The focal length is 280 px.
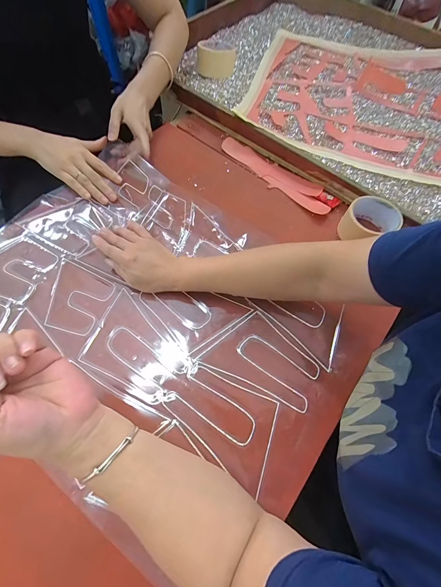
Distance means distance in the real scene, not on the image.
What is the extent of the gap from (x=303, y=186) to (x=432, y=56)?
560 mm

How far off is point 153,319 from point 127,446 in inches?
7.72

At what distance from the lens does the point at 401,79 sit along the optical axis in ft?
2.295

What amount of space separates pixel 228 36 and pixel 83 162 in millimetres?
619

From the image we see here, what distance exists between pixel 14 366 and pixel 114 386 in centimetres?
18.0

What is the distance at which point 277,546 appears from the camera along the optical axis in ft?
0.807

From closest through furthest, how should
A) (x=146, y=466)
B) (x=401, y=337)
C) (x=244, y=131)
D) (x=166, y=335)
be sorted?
(x=146, y=466) < (x=401, y=337) < (x=166, y=335) < (x=244, y=131)

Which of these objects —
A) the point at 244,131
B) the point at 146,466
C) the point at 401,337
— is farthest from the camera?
the point at 244,131

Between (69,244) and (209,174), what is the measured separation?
0.955ft

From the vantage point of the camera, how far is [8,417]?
198 millimetres

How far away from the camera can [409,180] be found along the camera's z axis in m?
0.560

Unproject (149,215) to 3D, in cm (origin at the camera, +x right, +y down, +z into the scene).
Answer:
(-12.6, -14.0, 49.1)

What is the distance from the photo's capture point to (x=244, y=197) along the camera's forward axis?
0.543 m

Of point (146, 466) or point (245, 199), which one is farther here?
point (245, 199)

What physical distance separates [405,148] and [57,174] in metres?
0.694

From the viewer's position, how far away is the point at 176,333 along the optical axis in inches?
16.06

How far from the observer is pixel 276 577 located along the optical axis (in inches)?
8.19

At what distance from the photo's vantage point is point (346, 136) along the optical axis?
595mm

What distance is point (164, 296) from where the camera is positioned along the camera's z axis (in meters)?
0.431

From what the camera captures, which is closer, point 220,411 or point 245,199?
point 220,411

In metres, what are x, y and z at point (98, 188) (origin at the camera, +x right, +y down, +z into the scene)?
(-0.219, -0.188, 0.496)

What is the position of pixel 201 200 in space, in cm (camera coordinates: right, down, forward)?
(-3.1, -15.4, 45.8)

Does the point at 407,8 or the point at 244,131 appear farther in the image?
the point at 407,8
